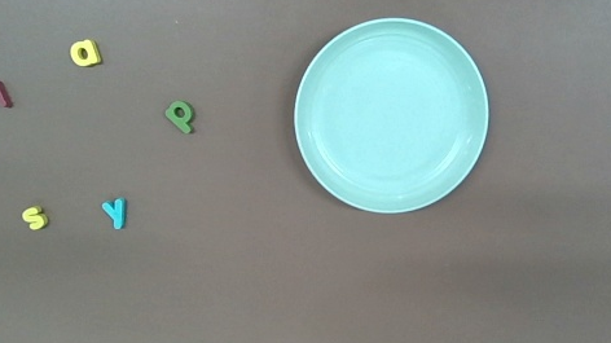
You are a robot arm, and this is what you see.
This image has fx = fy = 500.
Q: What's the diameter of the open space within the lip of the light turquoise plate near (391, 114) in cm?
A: 18.7
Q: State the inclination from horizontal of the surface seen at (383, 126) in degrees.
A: 1
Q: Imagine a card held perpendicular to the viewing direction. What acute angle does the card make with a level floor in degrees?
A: 12
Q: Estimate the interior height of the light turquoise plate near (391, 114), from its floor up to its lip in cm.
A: 1.9
